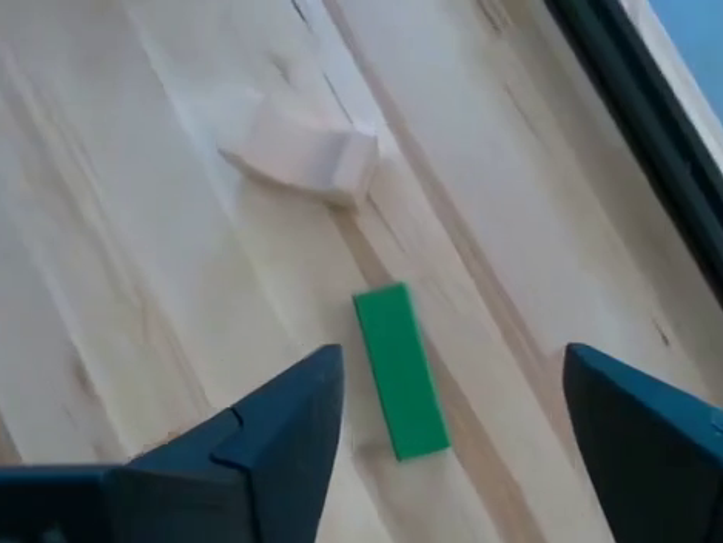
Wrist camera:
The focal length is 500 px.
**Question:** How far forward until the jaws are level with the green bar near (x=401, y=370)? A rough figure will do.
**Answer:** 4 in

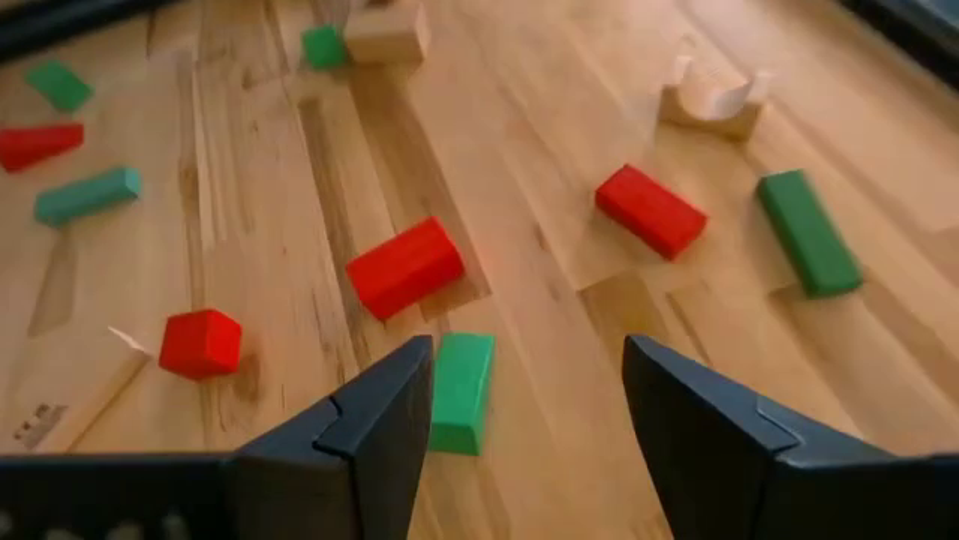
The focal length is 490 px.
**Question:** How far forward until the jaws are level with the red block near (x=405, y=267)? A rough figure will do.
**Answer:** 6 in

